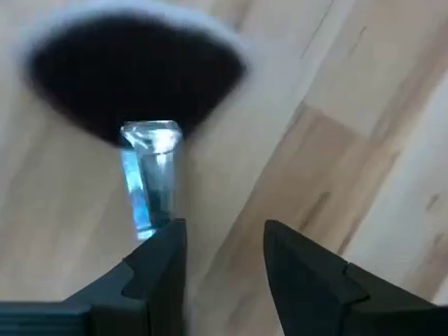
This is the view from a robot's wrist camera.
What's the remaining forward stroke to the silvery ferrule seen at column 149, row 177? ~0.007 metres
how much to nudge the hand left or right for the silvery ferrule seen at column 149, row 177 Left 0.027 metres
